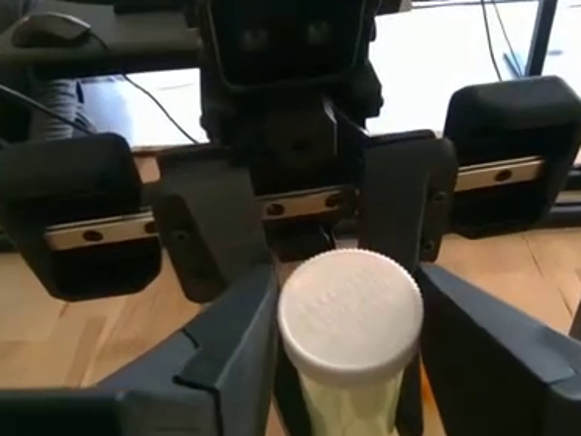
Say the depth of point column 524, row 42.
[a] 6607 millimetres [b] 4284 millimetres [c] 2777 millimetres [d] 10190 millimetres
[c]
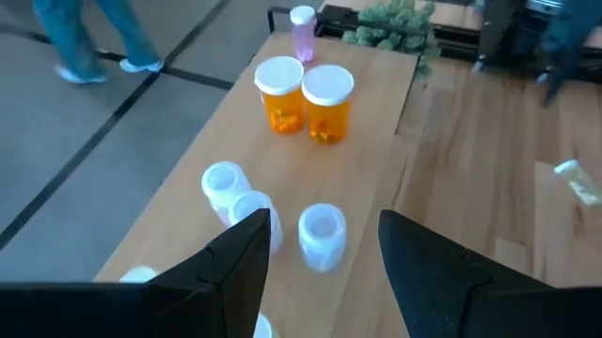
Say the depth of point column 37, row 146.
[a] 5302 millimetres [b] 1684 millimetres [c] 2988 millimetres
[b]
